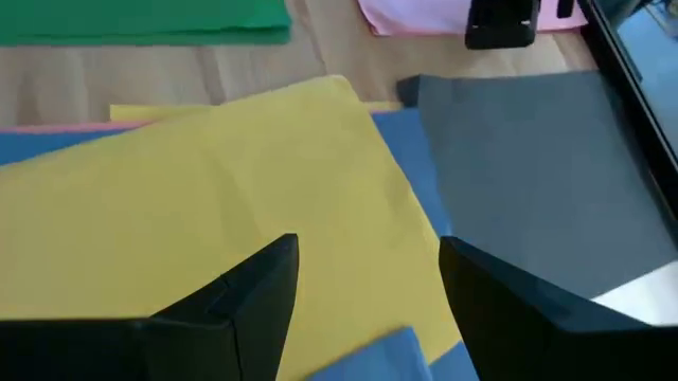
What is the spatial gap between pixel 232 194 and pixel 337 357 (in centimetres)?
12.8

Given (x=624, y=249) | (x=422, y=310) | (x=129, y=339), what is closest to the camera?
(x=129, y=339)

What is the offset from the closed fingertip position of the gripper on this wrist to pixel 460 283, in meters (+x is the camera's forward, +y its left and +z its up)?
(-0.018, -0.022, -0.006)

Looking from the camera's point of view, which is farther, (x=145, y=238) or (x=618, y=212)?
(x=618, y=212)

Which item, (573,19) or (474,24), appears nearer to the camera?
(474,24)

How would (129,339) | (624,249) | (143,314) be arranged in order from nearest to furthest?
(129,339) < (143,314) < (624,249)

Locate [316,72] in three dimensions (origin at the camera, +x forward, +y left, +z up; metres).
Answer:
(0.288, 0.020, 0.100)

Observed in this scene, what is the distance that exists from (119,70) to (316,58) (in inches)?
5.80

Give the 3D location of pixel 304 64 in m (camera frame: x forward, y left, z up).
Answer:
(0.287, 0.029, 0.107)

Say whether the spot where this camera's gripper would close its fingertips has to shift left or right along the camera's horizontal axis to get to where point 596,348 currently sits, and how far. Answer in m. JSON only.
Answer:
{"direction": "right", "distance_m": 0.027}

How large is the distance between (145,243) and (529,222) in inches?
12.01

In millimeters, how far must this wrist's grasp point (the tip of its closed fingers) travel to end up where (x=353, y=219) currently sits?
144

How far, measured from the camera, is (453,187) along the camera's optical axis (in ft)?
0.96

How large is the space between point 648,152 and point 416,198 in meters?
0.32

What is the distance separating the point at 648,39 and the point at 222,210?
250.6 centimetres

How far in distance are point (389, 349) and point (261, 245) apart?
11.2 centimetres

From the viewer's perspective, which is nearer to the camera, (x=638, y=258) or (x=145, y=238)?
(x=145, y=238)

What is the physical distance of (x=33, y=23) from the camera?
227mm

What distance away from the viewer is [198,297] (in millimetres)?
64

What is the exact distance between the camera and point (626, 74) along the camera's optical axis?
0.40 metres

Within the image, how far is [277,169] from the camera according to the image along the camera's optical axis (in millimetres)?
248

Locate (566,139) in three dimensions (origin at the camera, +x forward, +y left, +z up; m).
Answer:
(0.358, -0.238, 0.056)

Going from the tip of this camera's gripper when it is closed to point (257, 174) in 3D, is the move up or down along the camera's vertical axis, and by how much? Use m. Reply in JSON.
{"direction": "up", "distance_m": 0.031}

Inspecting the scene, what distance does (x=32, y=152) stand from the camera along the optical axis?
204 mm

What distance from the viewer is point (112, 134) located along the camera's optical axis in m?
0.22

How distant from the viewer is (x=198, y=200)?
0.737ft

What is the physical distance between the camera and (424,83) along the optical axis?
31.8cm
